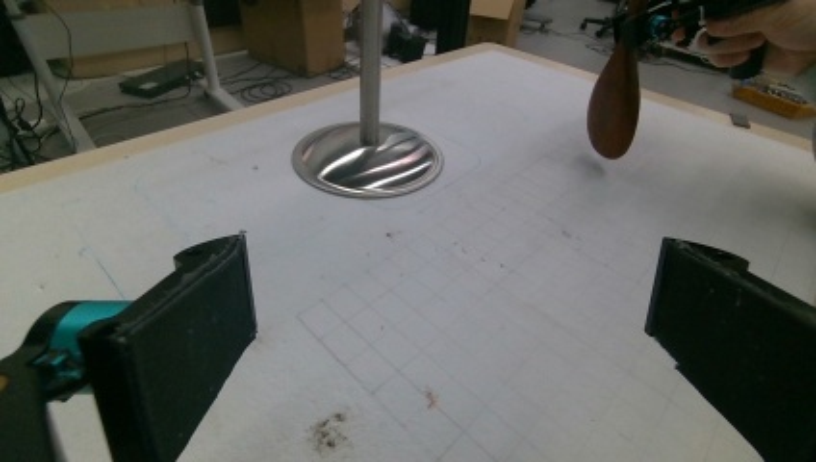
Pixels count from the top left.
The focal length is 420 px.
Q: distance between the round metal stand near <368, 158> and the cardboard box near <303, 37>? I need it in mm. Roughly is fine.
1869mm
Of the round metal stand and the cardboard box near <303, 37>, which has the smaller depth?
the round metal stand
